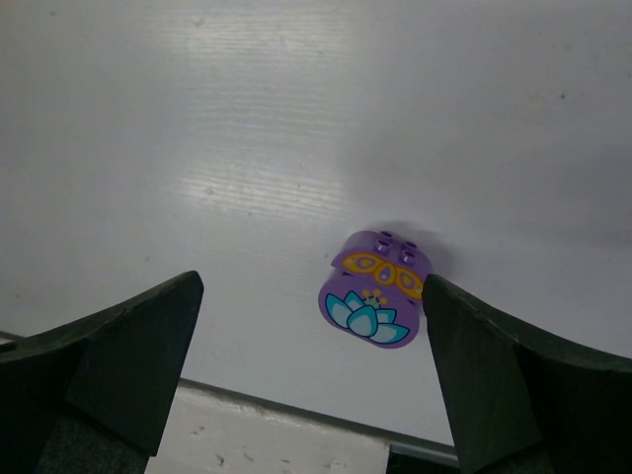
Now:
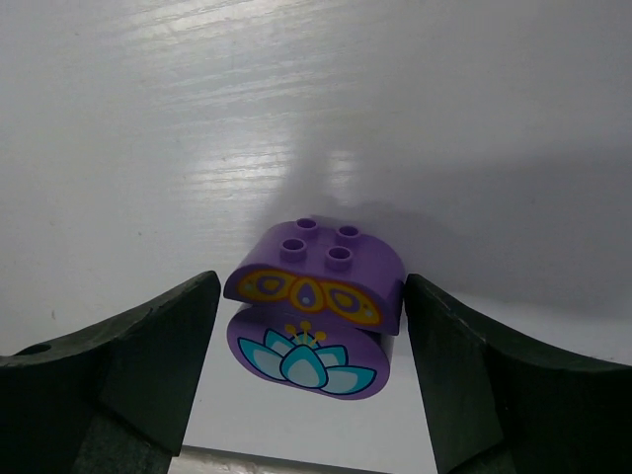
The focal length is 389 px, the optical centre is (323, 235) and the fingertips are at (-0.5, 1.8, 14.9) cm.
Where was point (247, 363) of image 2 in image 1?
[325, 313]
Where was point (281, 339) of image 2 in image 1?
[357, 299]
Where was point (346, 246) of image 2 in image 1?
[412, 251]
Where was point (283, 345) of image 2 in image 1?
[357, 303]
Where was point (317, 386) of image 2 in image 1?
[367, 335]
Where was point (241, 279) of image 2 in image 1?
[347, 256]
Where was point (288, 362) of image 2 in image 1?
[355, 316]
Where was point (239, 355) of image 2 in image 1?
[322, 306]
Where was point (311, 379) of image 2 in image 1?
[365, 330]
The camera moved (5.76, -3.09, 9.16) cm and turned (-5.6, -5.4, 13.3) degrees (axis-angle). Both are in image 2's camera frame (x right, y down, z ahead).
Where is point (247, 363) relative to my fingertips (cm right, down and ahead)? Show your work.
Same point in image 1: (325, 313)
Lens distortion: small
Corrected for the turn = (325, 313) rotated by (5.6, 5.4, -13.3) degrees = (375, 268)
Disparity in x = 375 − 247 = 128 px
Pixels from centre = 375 − 323 = 52 px
Depth = (focal length × move right − pixels from centre × move ahead) ÷ disparity = (389 × 5.76 − 52 × 9.16) ÷ 128 = (2240.64 − 476.32) ÷ 128 = 1764.32 ÷ 128 = 13.8 cm
Right of the camera = (x − centre x) × depth ÷ focal length = (247 − 323) × 13.8 ÷ 389 = -2.7 cm
Down from the camera = (y − centre y) × depth ÷ focal length = (363 − 235) × 13.8 ÷ 389 = 4.5 cm
Offset = (right, down, depth) − fingertips = (-2.7, 4.5, 13.8) − (-0.5, 1.8, 14.9) = (-2.2, 2.7, -1.1) cm
Between the fingers? maybe
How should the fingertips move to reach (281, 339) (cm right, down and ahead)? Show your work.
Same point in image 1: (357, 299)
Lens distortion: small
Corrected for the turn = (357, 299) rotated by (5.6, 5.4, -13.3) degrees = (403, 248)
Disparity in x = 403 − 281 = 122 px
Pixels from centre = 403 − 323 = 80 px
Depth = (focal length × move right − pixels from centre × move ahead) ÷ disparity = (389 × 5.76 − 80 × 9.16) ÷ 122 = (2240.64 − 732.8) ÷ 122 = 1507.84 ÷ 122 = 12.4 cm
Right of the camera = (x − centre x) × depth ÷ focal length = (281 − 323) × 12.4 ÷ 389 = -1.3 cm
Down from the camera = (y − centre y) × depth ÷ focal length = (339 − 235) × 12.4 ÷ 389 = 3.3 cm
Offset = (right, down, depth) − fingertips = (-1.3, 3.3, 12.4) − (-0.5, 1.8, 14.9) = (-0.8, 1.5, -2.5) cm
Between the fingers? maybe
